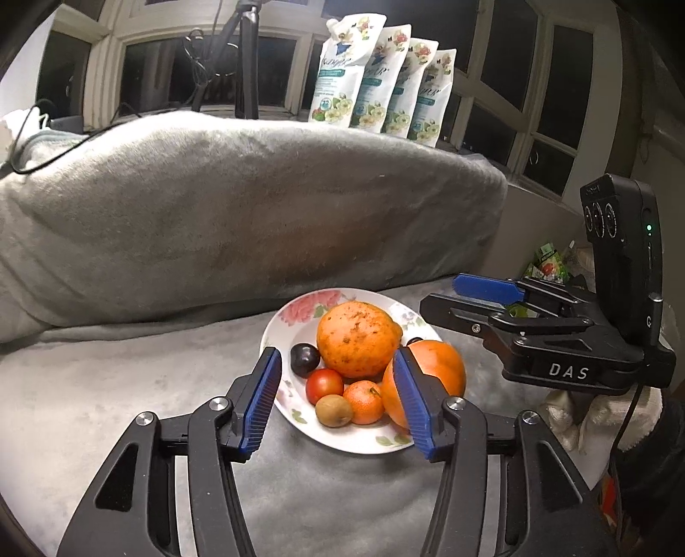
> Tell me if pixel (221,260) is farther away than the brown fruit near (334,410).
yes
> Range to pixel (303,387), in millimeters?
212 mm
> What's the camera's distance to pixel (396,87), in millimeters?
367 mm
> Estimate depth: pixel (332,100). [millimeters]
342 mm
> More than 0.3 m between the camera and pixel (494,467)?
no
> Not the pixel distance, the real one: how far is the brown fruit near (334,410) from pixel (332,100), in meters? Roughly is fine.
0.42 m
